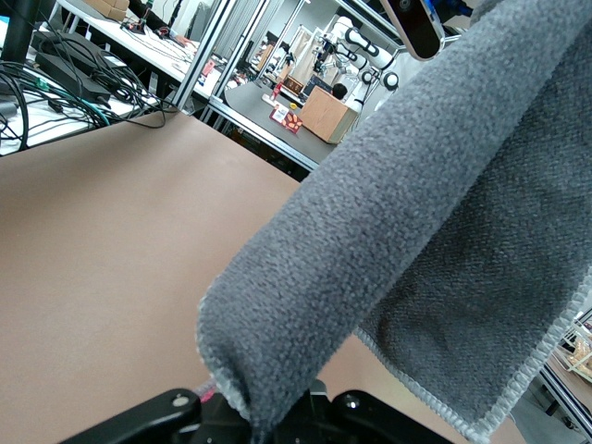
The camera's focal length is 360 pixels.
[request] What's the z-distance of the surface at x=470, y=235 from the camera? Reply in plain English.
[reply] The distance between the camera and the surface at x=470, y=235 comes out to 147mm.
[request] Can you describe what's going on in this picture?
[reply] A black gripper holds a grey cloth over a brown tabletop, with tangled cables and a white robot arm in the workspace behind it.
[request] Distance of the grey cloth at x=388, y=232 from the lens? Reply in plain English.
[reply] The camera is separated from the grey cloth at x=388, y=232 by 97mm.
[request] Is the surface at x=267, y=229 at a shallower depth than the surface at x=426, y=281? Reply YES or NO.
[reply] YES
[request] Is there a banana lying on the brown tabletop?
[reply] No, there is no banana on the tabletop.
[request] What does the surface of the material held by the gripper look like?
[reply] Fuzzy, with a stitched edge
